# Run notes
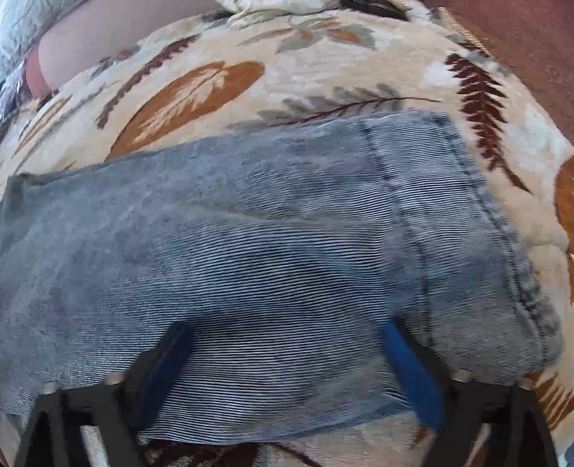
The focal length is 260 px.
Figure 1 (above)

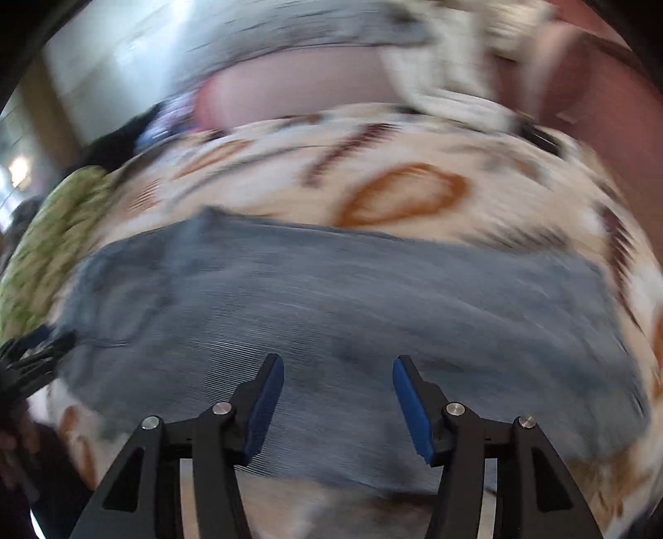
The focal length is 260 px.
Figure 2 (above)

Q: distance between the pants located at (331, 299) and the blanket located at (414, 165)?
about 22.1 cm

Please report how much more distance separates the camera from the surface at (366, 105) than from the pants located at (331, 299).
about 24.8 cm

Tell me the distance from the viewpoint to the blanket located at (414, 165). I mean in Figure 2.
about 27.7 cm

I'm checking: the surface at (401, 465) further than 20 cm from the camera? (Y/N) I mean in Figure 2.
N

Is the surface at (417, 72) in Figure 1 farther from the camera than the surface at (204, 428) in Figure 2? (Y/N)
Y

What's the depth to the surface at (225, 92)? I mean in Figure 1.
about 20.6 cm

